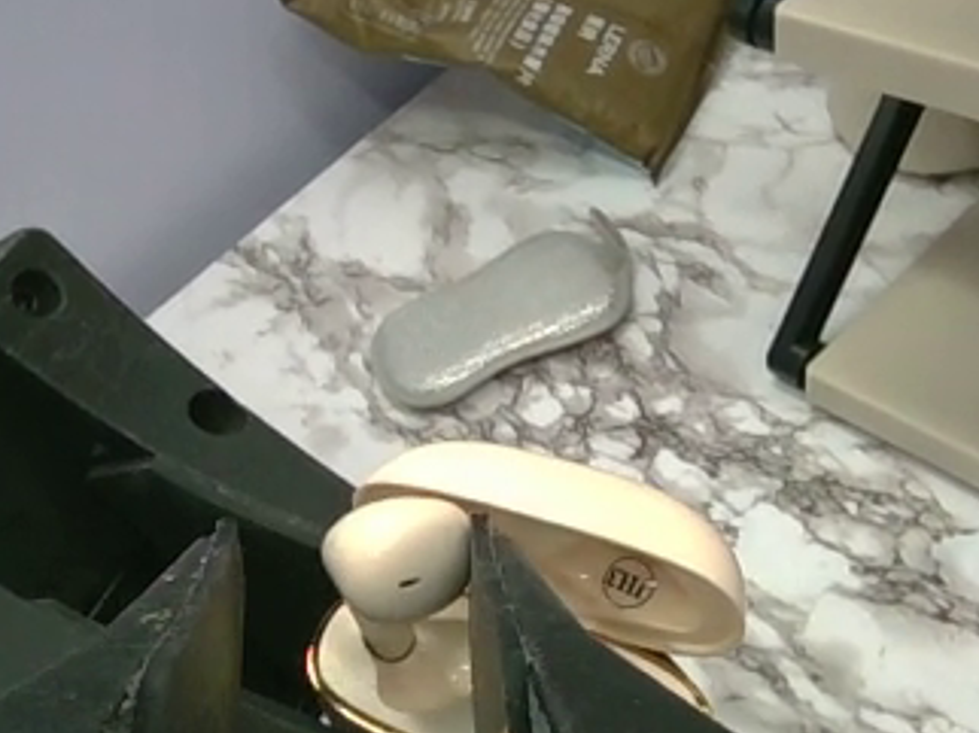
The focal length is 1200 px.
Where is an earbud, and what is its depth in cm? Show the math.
Pixel: (390, 555)
Endpoints: (347, 601), (469, 539)
Size in the image = √((469 - 347)² + (601 - 539)²) = 137 px
Real size ≈ 1.7 cm
Depth = focal length × real size / size in the image = 1200 × 1.7 / 137 = 14.9 cm
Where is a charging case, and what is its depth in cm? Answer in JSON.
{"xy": [649, 573], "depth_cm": 14.5}
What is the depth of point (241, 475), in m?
0.18
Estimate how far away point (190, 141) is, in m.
0.83
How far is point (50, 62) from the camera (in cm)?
74.0
